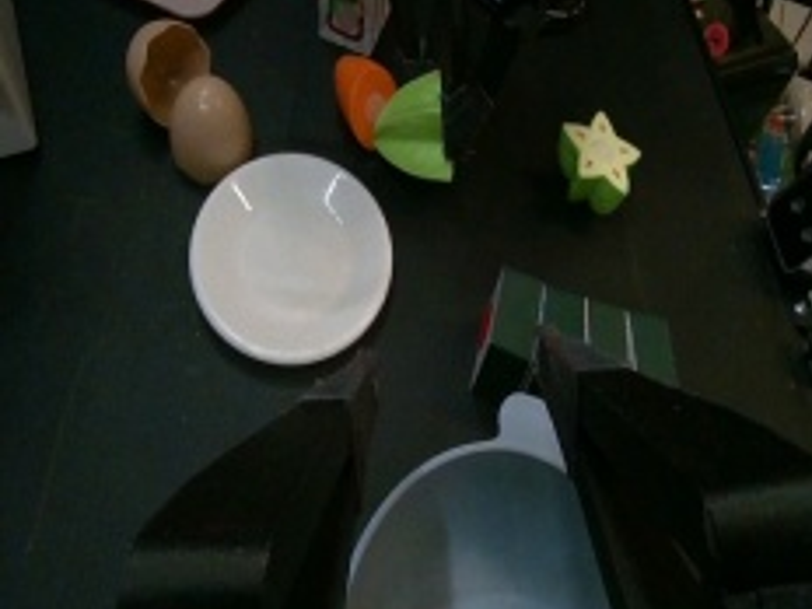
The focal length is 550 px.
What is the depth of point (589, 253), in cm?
32.6
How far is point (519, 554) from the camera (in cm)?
21.3
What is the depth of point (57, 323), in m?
0.24
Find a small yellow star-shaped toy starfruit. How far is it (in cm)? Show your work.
Position in the image: (596, 162)
Edge pixels: (561, 162), (631, 162)
Size in pixels = 631 - 561 = 70 px
Real size ≈ 4.1 cm
Distance = focal length * real size / size in pixels = 550 * 4.1 / 70 = 32.2 cm
